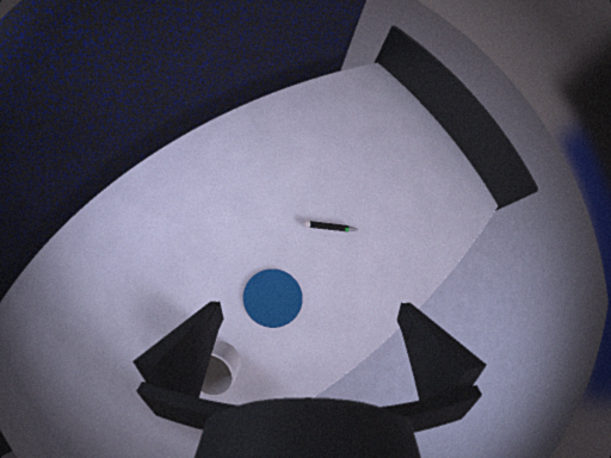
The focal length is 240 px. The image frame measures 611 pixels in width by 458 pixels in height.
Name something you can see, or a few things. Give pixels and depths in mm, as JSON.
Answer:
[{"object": "coaster", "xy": [272, 298], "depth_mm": 366}, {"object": "marker", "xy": [328, 226], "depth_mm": 404}, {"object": "mug", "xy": [220, 370], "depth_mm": 321}]

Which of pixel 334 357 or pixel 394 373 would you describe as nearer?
pixel 334 357

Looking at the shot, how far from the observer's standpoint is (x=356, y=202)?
0.438 m

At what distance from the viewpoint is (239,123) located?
1.461ft

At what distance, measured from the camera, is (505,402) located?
0.950m

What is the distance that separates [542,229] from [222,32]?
2.622m

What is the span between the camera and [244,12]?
0.346m

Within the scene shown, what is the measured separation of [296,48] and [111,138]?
0.549 m

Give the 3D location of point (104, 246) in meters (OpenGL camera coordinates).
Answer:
(-0.386, -0.033, -0.339)

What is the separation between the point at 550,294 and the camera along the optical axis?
1.253 m

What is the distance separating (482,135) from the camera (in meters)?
0.450

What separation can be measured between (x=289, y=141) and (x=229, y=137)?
121mm

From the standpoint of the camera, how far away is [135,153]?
50.5 centimetres

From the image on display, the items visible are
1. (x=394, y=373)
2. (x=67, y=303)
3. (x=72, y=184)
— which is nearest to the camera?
(x=67, y=303)

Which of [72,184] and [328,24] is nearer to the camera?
[72,184]

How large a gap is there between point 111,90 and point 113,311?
43.7cm

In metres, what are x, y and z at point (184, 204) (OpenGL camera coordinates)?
(-0.218, 0.044, -0.386)

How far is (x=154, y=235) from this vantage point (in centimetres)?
36.3
